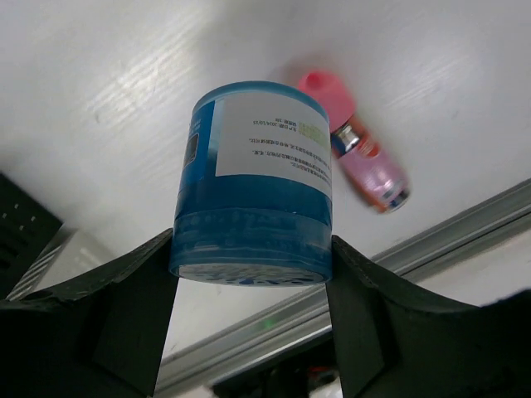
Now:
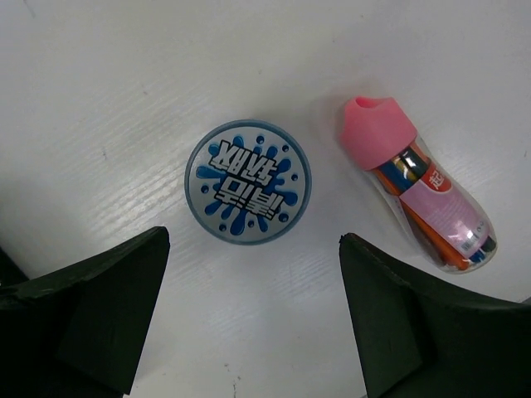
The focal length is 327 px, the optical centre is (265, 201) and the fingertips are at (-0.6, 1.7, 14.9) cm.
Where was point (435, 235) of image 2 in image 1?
[364, 188]
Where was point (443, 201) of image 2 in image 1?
[370, 164]
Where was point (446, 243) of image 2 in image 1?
[372, 193]
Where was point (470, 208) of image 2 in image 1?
[393, 168]
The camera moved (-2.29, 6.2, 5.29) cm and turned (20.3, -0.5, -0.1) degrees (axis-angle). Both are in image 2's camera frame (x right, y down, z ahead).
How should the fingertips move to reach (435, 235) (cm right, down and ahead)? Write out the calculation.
Same point in image 1: (364, 188)
Lens distortion: small
With the camera's turn undone = (364, 188) rotated by (-20.3, 0.5, 0.1) degrees = (372, 308)
Shift in y = 308 − 235 = 73 px
Pixels from centre = 308 − 201 = 107 px
Depth = (focal length × move down − pixels from centre × move ahead) / shift = (327 × 6.2 − 107 × 5.29) / 73 = (2027.4 − 566.03) / 73 = 1461.37 / 73 = 20.0 cm
Right of the camera = (x − centre x) × depth / focal length = (435 − 265) × 20.0 / 327 = 10.4 cm
Down from the camera = (y − centre y) × depth / focal length = (235 − 201) × 20.0 / 327 = 2.1 cm
From the fingertips = (right, down, depth) − fingertips = (10.4, 2.1, 20.0) − (-0.6, 1.7, 14.9) = (11.0, 0.4, 5.1) cm
Would closing now pinch that exact spot? no
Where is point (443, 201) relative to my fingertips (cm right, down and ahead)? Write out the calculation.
Same point in image 1: (370, 164)
Lens distortion: small
With the camera's turn undone = (370, 164) rotated by (-20.3, 0.5, 0.1) degrees = (376, 282)
Shift in y = 282 − 201 = 81 px
Pixels from centre = 282 − 201 = 81 px
Depth = (focal length × move down − pixels from centre × move ahead) / shift = (327 × 6.2 − 81 × 5.29) / 81 = (2027.4 − 428.49) / 81 = 1598.91 / 81 = 19.7 cm
Right of the camera ≈ 10.8 cm
Down from the camera ≈ -0.1 cm
From the fingertips = (right, down, depth) − fingertips = (10.8, -0.1, 19.7) − (-0.6, 1.7, 14.9) = (11.4, -1.8, 4.8) cm
Would closing now pinch that exact spot? no
